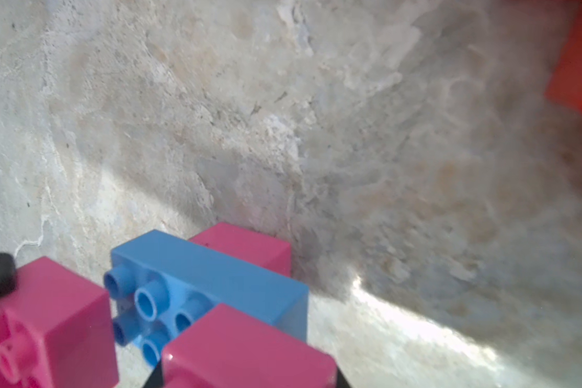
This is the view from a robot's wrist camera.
For the blue brick @ column 225, row 282, the stationary target, which direction must the pink brick @ column 7, row 357 be moved horizontally in the image? -> right
Should the blue brick @ column 225, row 282 go down or up in the frame in order to reach the pink brick @ column 7, row 357? -> down
